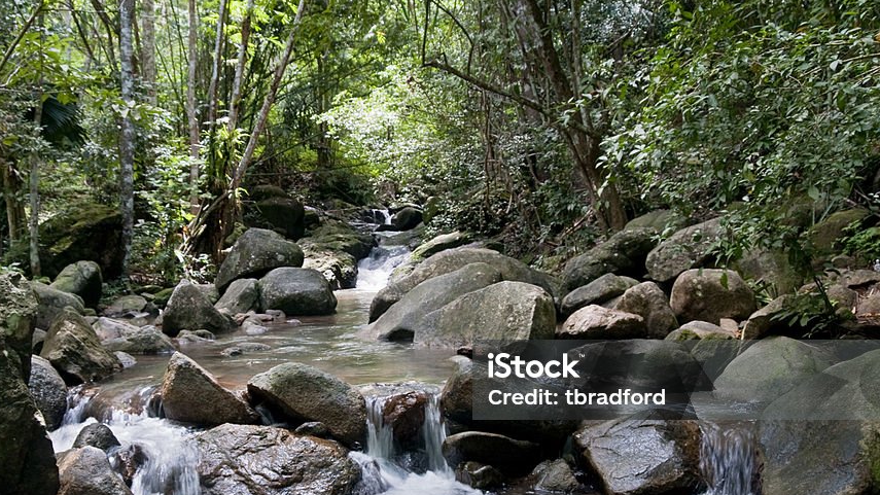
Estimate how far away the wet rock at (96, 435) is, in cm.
499.6
